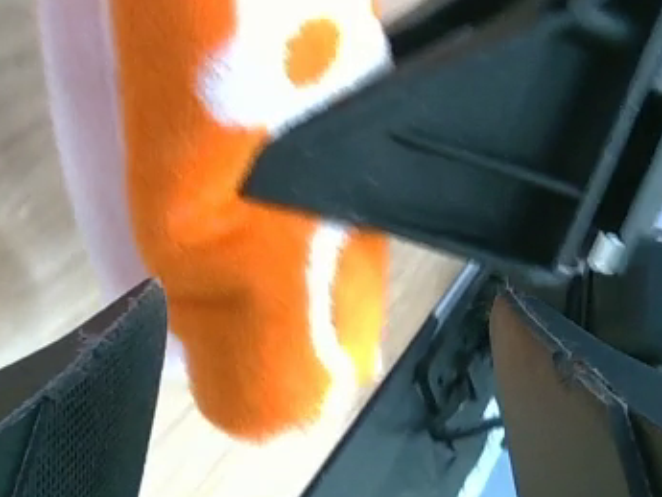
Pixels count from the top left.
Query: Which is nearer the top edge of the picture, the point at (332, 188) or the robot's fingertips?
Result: the point at (332, 188)
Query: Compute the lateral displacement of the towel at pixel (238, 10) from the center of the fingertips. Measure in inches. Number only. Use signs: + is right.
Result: -0.7
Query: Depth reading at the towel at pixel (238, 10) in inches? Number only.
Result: 5.6
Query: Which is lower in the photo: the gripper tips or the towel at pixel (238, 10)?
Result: the gripper tips
